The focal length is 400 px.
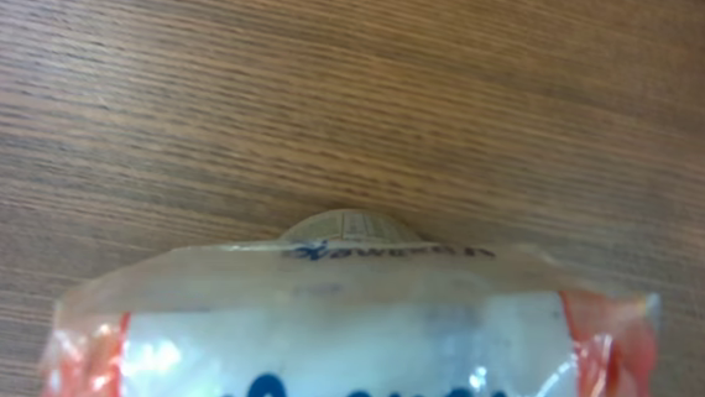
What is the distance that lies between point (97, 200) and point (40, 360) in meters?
0.061

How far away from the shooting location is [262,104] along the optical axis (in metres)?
0.147

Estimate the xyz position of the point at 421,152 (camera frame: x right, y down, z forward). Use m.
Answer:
(0.026, -0.017, 0.151)

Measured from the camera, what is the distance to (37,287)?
147 millimetres

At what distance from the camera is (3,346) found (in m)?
0.148

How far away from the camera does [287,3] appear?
146 mm

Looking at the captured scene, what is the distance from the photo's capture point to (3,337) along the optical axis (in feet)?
0.484

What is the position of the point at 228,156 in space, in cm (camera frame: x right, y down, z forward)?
(-4.5, -1.5, 14.8)

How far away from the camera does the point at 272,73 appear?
0.483ft

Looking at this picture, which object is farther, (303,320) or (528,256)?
(528,256)

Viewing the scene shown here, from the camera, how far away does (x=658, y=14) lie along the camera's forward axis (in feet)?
0.499

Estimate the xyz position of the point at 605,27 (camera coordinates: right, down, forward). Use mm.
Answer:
(99, -67, 152)

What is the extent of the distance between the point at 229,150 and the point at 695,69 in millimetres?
185

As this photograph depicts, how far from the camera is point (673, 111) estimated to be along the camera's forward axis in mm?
154

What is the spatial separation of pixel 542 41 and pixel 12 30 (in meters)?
0.191

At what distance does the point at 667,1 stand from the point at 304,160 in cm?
15.6

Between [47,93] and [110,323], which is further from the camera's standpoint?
[47,93]

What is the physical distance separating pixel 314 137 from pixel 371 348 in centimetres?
10.5

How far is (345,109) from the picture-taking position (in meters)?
0.149
